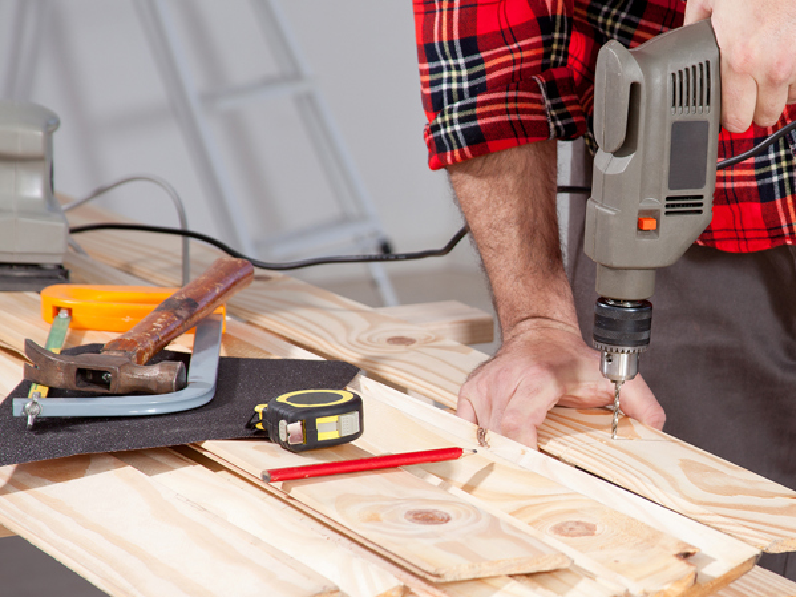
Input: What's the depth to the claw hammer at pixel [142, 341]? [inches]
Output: 58.5 inches
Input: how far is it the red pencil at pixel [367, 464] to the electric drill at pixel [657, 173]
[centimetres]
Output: 31.2 centimetres
